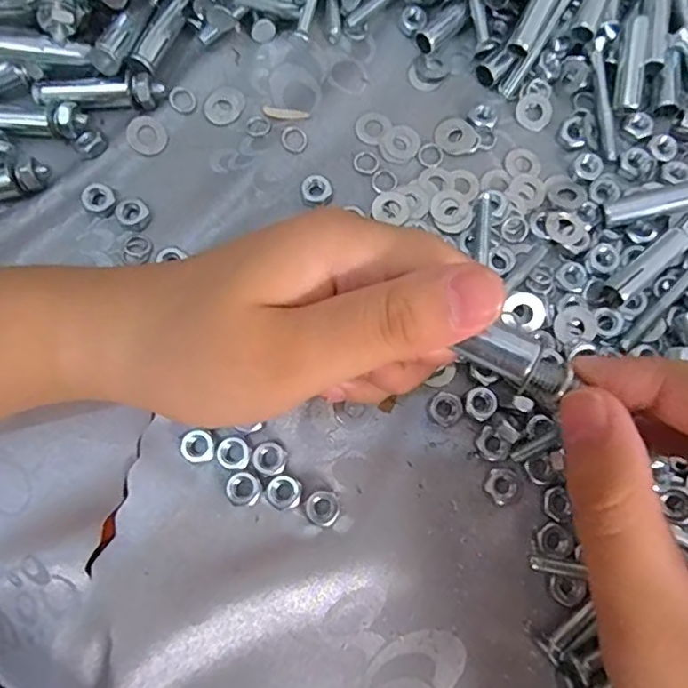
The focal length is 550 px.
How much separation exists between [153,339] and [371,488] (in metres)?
0.109

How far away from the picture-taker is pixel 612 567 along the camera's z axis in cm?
12.2

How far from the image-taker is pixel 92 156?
23.8 centimetres

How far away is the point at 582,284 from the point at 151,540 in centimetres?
20.2

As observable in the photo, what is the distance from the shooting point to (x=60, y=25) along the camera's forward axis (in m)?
0.227

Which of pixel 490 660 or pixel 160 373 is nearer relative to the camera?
pixel 160 373

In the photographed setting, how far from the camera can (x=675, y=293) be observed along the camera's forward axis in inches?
8.91

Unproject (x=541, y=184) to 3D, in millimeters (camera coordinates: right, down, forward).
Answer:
(89, -72, 248)

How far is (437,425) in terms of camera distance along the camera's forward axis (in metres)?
0.221

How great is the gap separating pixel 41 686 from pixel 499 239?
254 millimetres

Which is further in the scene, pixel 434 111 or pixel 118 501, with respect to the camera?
pixel 434 111

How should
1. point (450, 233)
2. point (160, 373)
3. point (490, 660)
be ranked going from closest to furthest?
point (160, 373) → point (490, 660) → point (450, 233)

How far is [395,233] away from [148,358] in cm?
7.3

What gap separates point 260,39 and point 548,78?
0.136 m

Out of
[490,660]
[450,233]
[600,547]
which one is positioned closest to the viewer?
[600,547]

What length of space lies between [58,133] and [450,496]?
225mm

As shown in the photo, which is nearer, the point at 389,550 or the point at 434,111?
the point at 389,550

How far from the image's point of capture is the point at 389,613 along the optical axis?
0.205 metres

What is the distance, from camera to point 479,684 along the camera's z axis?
7.83 inches

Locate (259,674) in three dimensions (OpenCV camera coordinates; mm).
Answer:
(-30, 118, 198)

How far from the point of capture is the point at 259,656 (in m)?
0.199

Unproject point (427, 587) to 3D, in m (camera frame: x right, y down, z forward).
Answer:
(0.031, 0.091, 0.207)

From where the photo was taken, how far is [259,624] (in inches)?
7.93
